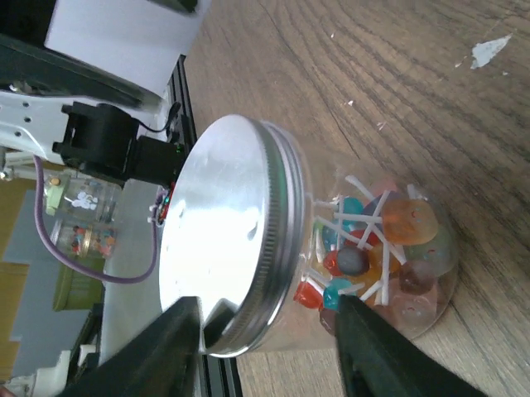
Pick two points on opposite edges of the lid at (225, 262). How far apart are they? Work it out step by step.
Actual size ≈ 7.3 cm
Endpoints: (205, 352), (258, 122)
Size in the image = √((258 − 205)² + (352 − 122)²) = 236 px
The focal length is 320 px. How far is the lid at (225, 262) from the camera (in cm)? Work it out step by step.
Distance = focal length × actual size / size in the image = 320 × 7.3 / 236 = 9.9 cm
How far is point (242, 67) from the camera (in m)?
0.38
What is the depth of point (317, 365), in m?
0.19
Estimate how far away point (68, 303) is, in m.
0.98
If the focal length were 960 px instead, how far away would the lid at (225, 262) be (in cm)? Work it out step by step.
Distance = focal length × actual size / size in the image = 960 × 7.3 / 236 = 29.7 cm
